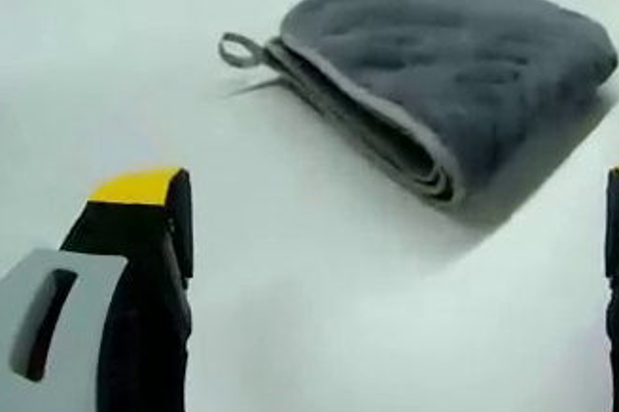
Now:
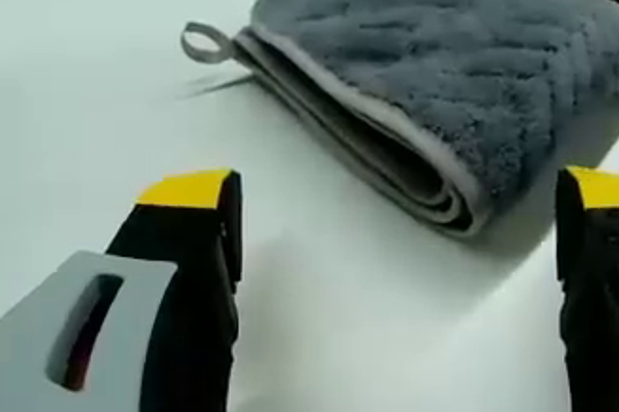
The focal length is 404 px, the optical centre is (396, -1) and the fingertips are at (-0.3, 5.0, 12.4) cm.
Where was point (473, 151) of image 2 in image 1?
[456, 139]
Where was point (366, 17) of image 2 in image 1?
[377, 33]
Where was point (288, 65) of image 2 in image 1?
[313, 70]
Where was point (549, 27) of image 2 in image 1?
[526, 44]
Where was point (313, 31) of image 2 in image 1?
[334, 44]
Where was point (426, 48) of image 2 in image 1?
[425, 59]
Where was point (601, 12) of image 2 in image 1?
[576, 28]
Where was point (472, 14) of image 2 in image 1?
[465, 32]
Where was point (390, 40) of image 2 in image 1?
[397, 52]
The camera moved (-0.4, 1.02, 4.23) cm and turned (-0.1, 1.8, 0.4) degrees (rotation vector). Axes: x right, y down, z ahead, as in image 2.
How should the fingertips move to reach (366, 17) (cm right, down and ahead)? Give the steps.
Match in image 1: (377, 33)
Lens distortion: too large to triangulate
Depth ≈ 18.5 cm
Right of the camera = (x − centre x) × depth ÷ focal length = (366 − 396) × 18.5 ÷ 404 = -1.4 cm
Down from the camera = (y − centre y) × depth ÷ focal length = (17 − (-1)) × 18.5 ÷ 404 = 0.8 cm
Offset = (right, down, depth) − fingertips = (-1.4, 0.8, 18.5) − (-0.3, 5.0, 12.4) = (-1.1, -4.2, 6.1) cm
If I closed now, would that point be between the fingertips? no
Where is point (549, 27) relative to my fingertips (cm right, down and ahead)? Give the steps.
Match in image 1: (526, 44)
Lens distortion: small
Without the rotation = (526, 44) rotated by (0.1, -1.8, -0.4) degrees = (512, 42)
Shift in x = 512 − 549 = -37 px
Pixels from centre = 512 − 396 = 116 px
Depth = (focal length × move right − pixels from centre × move ahead) ÷ shift = (404 × (-0.4) − 116 × 4.23) ÷ (-37) = (-161.6 − 490.68) ÷ (-37) = -652.28 ÷ (-37) = 17.6 cm
Right of the camera ≈ 7.1 cm
Down from the camera ≈ 1.3 cm
Offset = (right, down, depth) − fingertips = (7.1, 1.3, 17.6) − (-0.3, 5.0, 12.4) = (7.4, -3.7, 5.2) cm
If I closed now, would that point be between the fingertips? no
